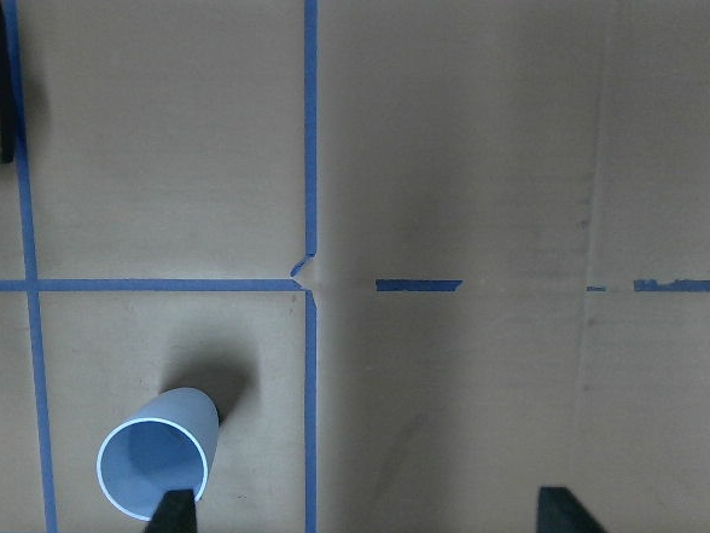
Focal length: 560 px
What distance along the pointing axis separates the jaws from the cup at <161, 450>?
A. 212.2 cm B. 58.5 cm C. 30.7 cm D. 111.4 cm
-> C
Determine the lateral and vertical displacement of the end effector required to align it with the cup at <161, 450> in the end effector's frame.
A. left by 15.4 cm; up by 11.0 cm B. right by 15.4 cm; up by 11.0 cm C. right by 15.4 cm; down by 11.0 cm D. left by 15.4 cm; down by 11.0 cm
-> D
